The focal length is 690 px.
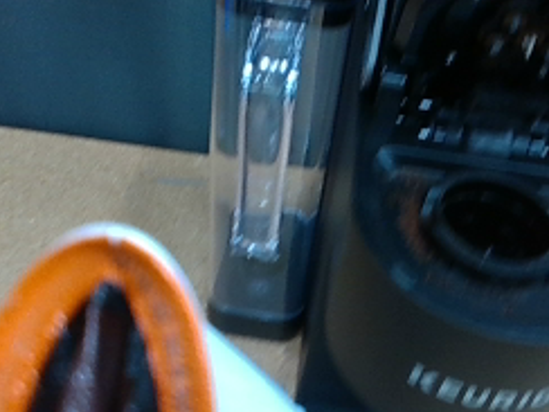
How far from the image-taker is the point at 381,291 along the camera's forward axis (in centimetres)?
25.4

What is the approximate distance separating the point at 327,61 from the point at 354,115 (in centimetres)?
6.2

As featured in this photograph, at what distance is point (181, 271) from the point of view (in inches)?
23.15

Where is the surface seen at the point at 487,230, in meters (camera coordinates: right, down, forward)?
(0.095, 0.011, 0.304)

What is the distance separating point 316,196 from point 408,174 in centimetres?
15.5

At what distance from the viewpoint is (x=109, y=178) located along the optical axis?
663 millimetres

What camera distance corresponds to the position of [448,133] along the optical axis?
0.308m

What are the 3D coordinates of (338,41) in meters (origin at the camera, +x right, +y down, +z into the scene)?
(0.034, -0.086, 0.363)

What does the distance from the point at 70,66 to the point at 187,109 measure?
4.48 inches

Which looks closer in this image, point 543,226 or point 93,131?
point 543,226

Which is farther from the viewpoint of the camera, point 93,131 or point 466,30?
point 93,131

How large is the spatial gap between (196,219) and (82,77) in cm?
17.8

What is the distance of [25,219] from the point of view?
61.7 cm

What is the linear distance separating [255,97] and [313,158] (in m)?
0.094

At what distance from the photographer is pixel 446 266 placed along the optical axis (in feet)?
0.858

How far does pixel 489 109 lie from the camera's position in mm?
294

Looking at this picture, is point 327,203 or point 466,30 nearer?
point 466,30

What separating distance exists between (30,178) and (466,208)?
1.544 feet

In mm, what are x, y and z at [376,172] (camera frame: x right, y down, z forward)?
(43, -14, 289)

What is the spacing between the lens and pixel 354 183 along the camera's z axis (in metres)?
0.279

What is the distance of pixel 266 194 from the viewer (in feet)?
1.253

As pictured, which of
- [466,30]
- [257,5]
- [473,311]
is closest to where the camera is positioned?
[473,311]

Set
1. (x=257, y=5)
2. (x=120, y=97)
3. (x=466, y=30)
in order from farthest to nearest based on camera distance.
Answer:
(x=120, y=97) > (x=257, y=5) > (x=466, y=30)
